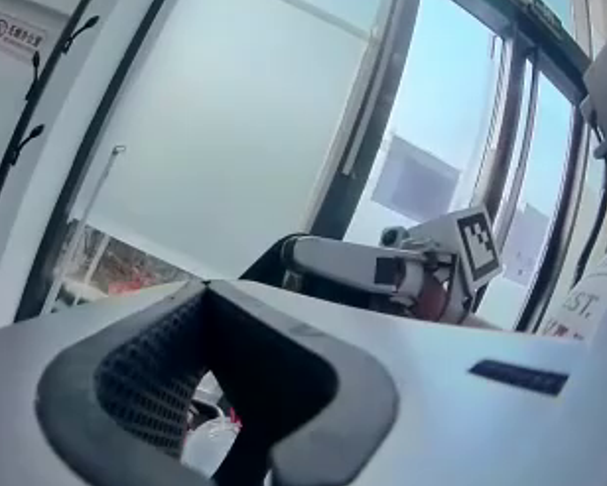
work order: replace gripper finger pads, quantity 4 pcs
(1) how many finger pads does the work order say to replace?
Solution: the work order says to replace 4 pcs.
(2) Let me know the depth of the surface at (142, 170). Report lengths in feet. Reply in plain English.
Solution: I'd estimate 4.2 feet.
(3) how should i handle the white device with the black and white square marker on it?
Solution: hold it by its white body and keep your fingers off the printed marker so it doesn't get scratched or smudged.
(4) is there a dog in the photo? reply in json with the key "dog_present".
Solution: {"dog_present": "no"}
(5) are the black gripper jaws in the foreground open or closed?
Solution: the jaws are open, with a gap between them.
